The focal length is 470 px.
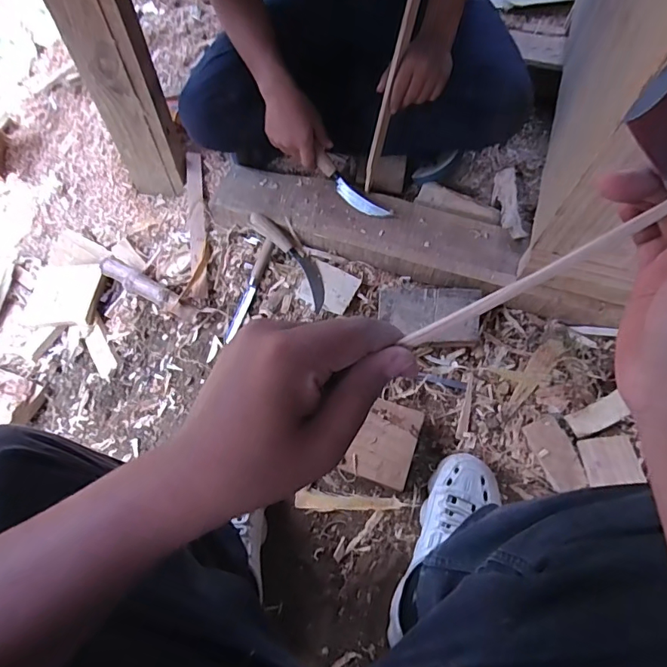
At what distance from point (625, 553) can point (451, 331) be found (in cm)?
48.9

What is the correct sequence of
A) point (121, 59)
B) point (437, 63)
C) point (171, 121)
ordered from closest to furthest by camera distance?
point (121, 59) → point (437, 63) → point (171, 121)

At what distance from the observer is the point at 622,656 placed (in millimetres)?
283

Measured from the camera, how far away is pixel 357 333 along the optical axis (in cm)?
22.4

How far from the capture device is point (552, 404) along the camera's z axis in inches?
30.18

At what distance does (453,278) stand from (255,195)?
392 millimetres

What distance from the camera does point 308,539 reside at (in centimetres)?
70.7

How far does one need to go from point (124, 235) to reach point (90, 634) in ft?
3.05

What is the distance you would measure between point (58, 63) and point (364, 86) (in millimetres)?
942

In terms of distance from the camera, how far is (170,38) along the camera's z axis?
106.4cm

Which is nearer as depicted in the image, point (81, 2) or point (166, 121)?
point (81, 2)

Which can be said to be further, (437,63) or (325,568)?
(437,63)

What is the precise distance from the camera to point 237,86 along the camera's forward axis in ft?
2.70

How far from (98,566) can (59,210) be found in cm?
111.0

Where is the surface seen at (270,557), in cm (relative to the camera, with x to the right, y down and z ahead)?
(-9.4, 33.4, 70.5)

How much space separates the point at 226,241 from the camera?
898 mm

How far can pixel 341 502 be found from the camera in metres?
0.73

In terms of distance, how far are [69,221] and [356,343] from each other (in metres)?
1.11

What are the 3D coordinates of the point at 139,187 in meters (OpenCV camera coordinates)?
(-0.428, -0.321, 1.043)

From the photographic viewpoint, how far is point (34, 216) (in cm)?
113.8

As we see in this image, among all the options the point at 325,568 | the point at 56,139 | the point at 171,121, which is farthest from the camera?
the point at 56,139

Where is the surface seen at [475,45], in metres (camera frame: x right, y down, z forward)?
(0.244, -0.494, 0.812)
